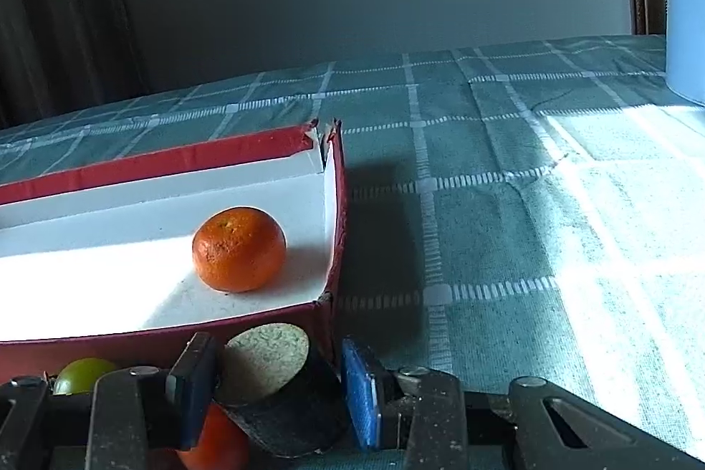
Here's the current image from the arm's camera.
(1) Which direction, right or left, gets the orange at (238, 248) over to the box at (70, 265)?
Solution: left
(2) Which horizontal direction does the orange at (238, 248) take toward the green tomato at (78, 375) in this image, right or left?
Solution: left
(3) If the red tomato at (218, 456) is the reference, is the box at (70, 265) closer to the camera or farther away?
Solution: farther
(4) Relative position in the image: is the box at (70, 265) right or left of the red tomato at (218, 456)?
Solution: left
